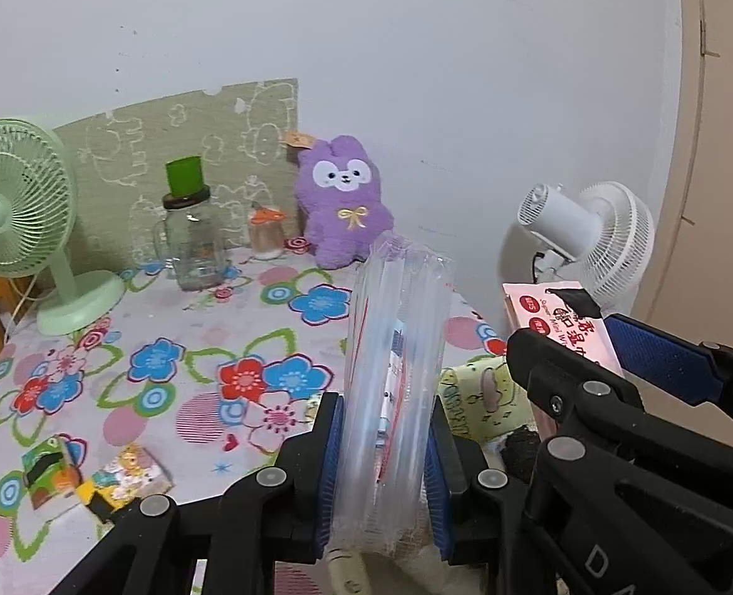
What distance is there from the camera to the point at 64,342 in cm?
41.7

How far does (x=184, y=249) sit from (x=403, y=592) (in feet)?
1.553

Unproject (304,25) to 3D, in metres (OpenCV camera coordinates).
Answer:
(-0.102, -0.436, 0.500)

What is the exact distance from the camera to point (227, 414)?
328mm

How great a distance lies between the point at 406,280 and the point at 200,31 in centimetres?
59.3

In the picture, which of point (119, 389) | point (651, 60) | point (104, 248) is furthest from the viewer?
point (651, 60)

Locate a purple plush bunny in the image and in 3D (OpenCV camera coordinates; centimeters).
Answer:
(343,198), at (-3.4, -14.3, 54.9)

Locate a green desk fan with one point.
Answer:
(11,212)

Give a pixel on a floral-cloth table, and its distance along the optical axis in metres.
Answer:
(153, 361), 0.390 metres

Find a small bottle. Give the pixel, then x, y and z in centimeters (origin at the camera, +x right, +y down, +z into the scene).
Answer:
(265, 235), at (-15.5, -9.6, 57.7)

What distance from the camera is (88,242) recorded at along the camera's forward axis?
55.3 centimetres

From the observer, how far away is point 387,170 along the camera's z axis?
671 millimetres

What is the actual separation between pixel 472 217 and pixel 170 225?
1.898 ft

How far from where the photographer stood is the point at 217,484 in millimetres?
264

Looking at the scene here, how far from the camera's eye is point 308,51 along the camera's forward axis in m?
0.526

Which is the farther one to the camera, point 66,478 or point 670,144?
point 670,144

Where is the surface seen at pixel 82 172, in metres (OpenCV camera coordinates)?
(-0.478, -0.212, 0.494)

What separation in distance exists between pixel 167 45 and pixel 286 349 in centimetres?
50.6

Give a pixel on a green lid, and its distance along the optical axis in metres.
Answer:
(185, 177), 0.453 metres

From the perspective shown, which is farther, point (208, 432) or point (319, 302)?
point (319, 302)

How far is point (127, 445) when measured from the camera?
0.942ft

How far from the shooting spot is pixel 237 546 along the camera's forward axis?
5.4 centimetres
